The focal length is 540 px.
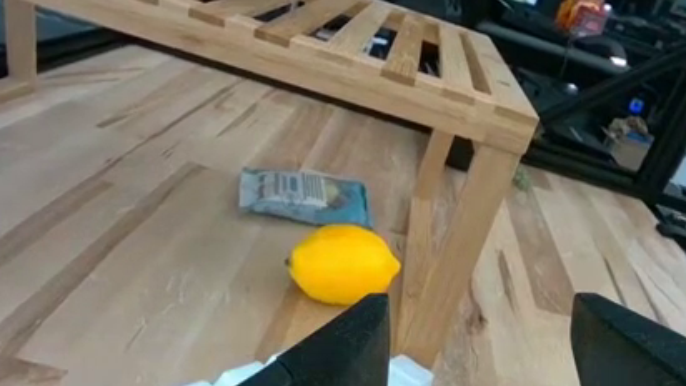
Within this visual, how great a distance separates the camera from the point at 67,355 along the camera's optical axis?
0.262 meters

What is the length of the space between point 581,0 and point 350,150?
3.234 ft

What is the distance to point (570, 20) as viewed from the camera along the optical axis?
1.271 meters

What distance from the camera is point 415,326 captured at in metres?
0.279

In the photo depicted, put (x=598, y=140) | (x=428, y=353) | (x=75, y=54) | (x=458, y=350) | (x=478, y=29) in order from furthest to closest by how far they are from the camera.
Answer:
(x=478, y=29) > (x=598, y=140) > (x=75, y=54) > (x=458, y=350) > (x=428, y=353)

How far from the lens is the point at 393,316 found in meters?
0.339

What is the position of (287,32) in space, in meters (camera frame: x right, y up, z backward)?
(-0.023, 0.069, -0.242)

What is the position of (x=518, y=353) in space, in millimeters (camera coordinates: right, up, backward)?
(116, -107, -340)

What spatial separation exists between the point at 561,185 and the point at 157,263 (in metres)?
0.527

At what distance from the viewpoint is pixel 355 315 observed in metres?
0.090

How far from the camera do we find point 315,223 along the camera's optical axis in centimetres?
42.5

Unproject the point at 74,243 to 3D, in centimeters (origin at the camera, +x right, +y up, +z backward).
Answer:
(-15.8, -3.1, -34.3)

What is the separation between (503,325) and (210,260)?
203mm

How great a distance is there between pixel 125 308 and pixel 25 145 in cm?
19.9

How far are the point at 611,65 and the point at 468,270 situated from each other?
3.176ft

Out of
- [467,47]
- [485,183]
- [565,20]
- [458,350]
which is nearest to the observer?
[485,183]

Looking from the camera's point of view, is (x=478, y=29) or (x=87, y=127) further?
(x=478, y=29)

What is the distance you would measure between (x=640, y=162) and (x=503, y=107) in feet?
2.015

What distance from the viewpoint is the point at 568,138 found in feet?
2.400

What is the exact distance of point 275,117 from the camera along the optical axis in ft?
1.995

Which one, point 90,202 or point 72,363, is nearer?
point 72,363

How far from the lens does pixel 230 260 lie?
0.363 metres
